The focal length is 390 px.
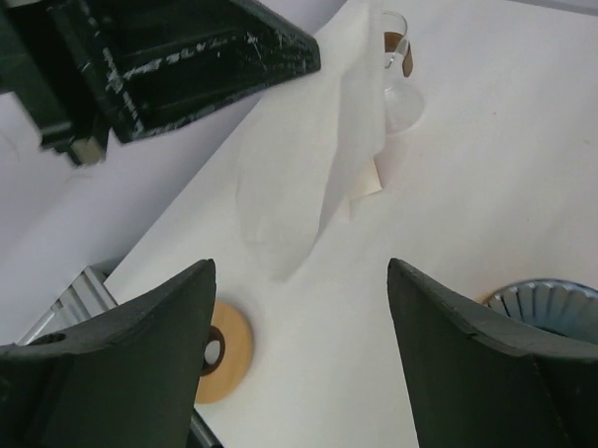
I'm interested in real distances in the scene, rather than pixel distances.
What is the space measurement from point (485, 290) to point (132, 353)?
401mm

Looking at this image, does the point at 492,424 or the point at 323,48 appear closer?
the point at 492,424

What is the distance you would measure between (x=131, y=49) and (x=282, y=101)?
6.5 cm

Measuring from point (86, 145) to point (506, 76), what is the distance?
0.53 m

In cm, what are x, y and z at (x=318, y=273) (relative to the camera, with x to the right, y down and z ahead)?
(2.5, 6.3, 48.5)

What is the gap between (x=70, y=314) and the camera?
2.045ft

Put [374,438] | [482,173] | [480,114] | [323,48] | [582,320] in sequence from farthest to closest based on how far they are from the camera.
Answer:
[480,114]
[482,173]
[374,438]
[582,320]
[323,48]

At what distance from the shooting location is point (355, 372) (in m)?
0.42

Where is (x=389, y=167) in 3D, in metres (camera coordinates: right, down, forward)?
(0.120, -0.075, 0.511)

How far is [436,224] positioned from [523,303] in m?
0.23

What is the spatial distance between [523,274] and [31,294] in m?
0.68

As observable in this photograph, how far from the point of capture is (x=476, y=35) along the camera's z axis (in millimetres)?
546

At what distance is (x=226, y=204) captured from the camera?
1.941ft

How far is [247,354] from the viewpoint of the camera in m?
0.46

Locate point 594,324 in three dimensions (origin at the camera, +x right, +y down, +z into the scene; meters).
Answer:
(0.168, 0.057, 0.216)

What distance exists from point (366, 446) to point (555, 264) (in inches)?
10.49

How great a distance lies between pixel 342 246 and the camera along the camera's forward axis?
48.9cm

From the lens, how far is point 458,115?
1.652 ft

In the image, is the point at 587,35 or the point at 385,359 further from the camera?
the point at 587,35

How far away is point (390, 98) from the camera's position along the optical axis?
55.7 cm

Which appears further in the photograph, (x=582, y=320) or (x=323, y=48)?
(x=582, y=320)

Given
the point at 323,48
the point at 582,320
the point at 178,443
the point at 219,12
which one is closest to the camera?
the point at 178,443

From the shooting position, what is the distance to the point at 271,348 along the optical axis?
1.530 feet
